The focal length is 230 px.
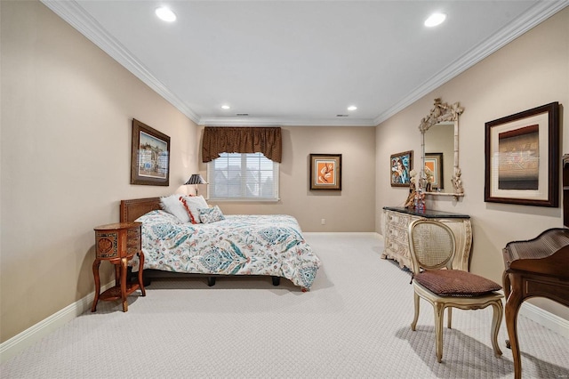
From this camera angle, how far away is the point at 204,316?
2189 millimetres

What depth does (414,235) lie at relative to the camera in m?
1.95

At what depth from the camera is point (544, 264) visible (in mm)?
1239

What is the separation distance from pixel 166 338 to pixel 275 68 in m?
3.15

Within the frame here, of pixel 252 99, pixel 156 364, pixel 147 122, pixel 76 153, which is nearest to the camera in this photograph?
pixel 156 364

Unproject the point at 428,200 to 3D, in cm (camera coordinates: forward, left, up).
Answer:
(363, -223, -17)

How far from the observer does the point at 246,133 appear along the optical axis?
5.42 m

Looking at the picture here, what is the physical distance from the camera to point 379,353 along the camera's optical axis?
5.56ft

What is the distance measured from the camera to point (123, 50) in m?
2.68

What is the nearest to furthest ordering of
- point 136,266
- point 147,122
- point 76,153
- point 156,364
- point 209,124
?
1. point 156,364
2. point 76,153
3. point 136,266
4. point 147,122
5. point 209,124

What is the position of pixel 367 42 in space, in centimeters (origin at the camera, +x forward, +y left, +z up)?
(254, -90, 159)

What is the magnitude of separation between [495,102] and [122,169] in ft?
14.1

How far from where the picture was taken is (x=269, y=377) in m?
1.48

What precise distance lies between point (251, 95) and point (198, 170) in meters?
2.32

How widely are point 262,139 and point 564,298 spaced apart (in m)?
4.93

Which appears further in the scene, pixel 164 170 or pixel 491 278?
pixel 164 170

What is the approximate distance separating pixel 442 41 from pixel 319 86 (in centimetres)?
162

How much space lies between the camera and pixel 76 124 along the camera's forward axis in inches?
86.0

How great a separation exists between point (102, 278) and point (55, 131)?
1549mm

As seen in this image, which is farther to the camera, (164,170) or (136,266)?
(164,170)

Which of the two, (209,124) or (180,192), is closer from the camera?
(180,192)

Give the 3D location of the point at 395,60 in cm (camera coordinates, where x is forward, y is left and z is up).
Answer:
(292, -138, 161)

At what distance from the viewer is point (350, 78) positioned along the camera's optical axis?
3.41 m
